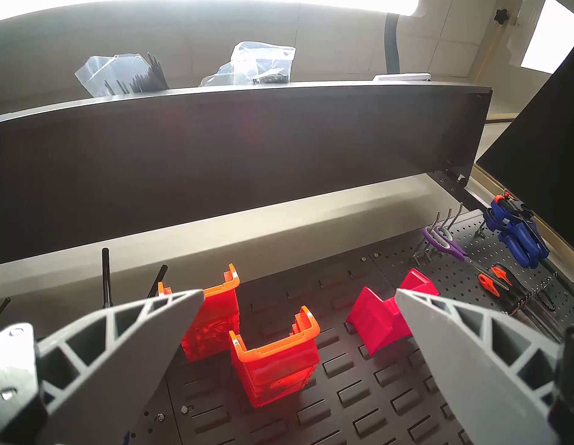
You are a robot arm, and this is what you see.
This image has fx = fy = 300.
Input: How far is pixel (332, 15) from me, looking through this camera?
Output: 1601 millimeters
Input: Pixel (30, 89) or pixel (381, 51), farther from camera?
Output: pixel (381, 51)
Input: closer one? pixel (364, 418) / pixel (556, 31)
Output: pixel (364, 418)
Input: Is pixel (205, 345) nearer to the camera than pixel (367, 172), or the other way round?
Output: pixel (205, 345)
